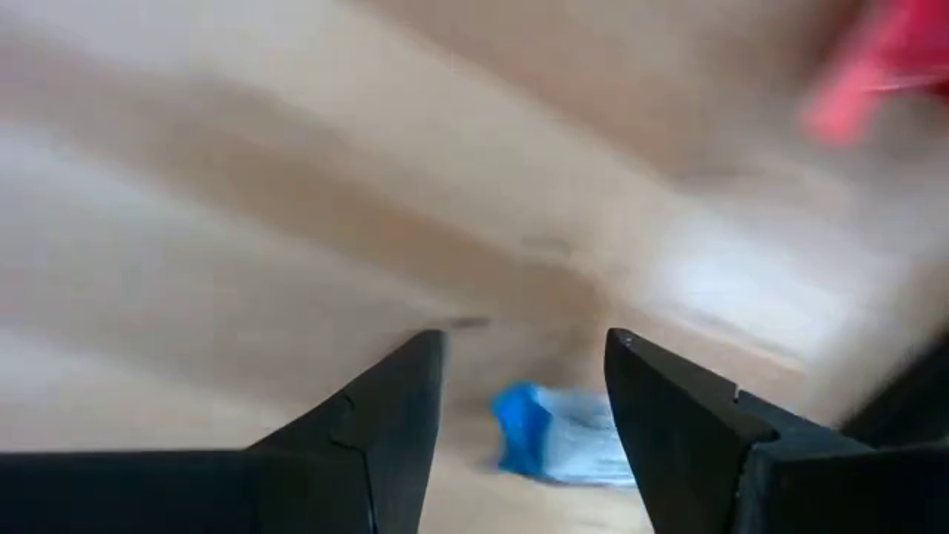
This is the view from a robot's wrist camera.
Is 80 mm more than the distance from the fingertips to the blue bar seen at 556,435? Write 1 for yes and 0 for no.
1
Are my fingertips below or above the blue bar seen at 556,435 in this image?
above
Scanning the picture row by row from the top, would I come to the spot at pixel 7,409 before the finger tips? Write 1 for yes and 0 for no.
0
